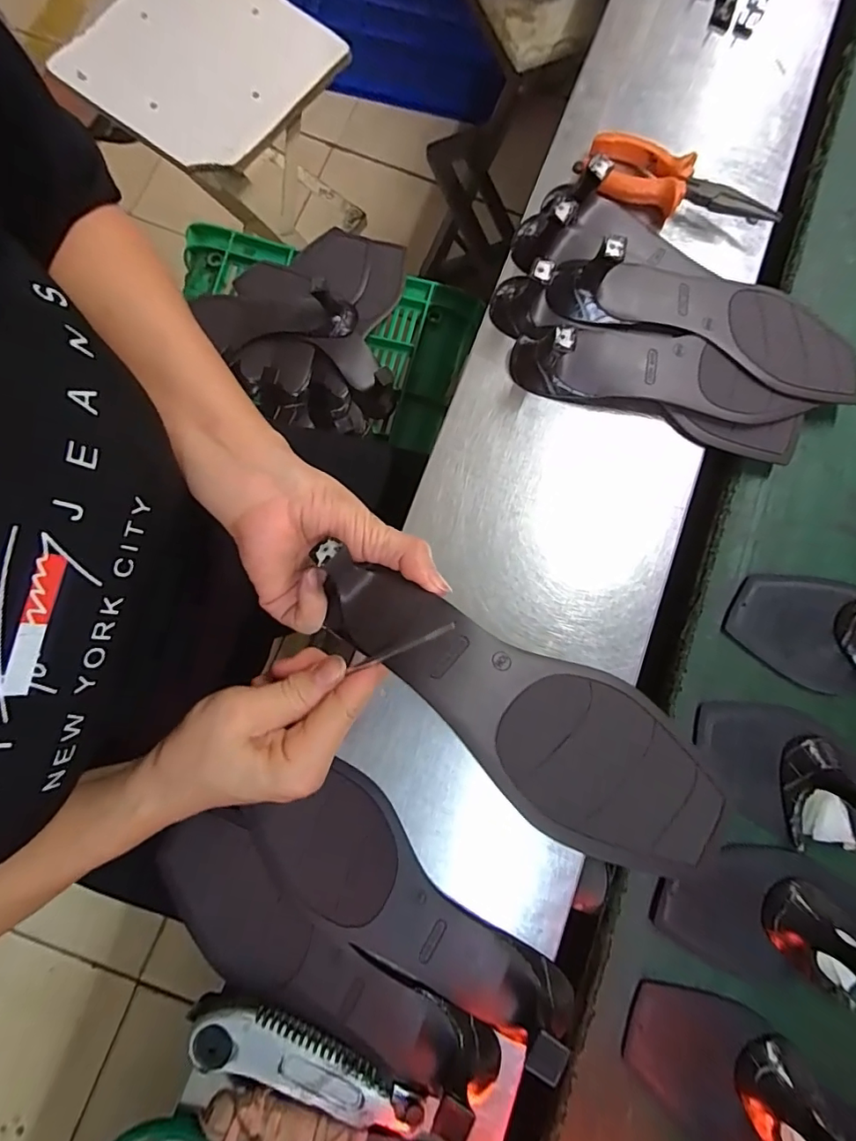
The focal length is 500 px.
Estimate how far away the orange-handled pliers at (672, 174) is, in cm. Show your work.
Opposite edges: (585, 159), (780, 216)
Physical size parallel to the image plane ≈ 16.7 cm
Size in the image = √((780 - 585)² + (216 - 159)²) = 203 px
Distance = focal length · physical size / size in the image = 500 · 16.7 / 203 = 41.1 cm
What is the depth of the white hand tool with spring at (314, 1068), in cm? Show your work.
Opposite edges: (190, 1031), (424, 1102)
Physical size parallel to the image plane ≈ 15.0 cm
Size in the image = √((424 - 190)² + (1102 - 1031)²) = 245 px
Distance = focal length · physical size / size in the image = 500 · 15.0 / 245 = 30.6 cm
